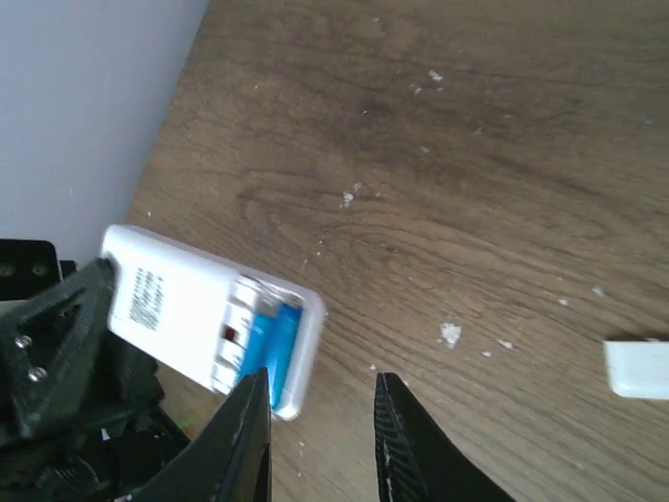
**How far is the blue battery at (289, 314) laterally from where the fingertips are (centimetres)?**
1.9 centimetres left.

